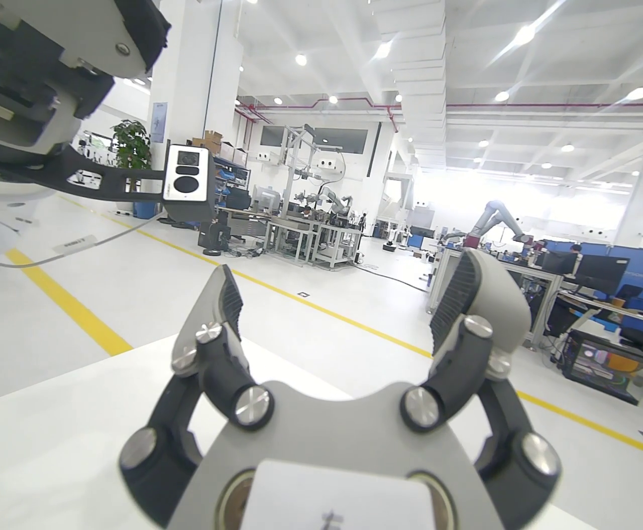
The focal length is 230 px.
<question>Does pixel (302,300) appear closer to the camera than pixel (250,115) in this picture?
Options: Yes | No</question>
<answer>Yes</answer>
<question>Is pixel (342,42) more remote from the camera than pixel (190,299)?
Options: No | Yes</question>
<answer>Yes</answer>
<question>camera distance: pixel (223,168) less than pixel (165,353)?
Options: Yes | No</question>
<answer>No</answer>
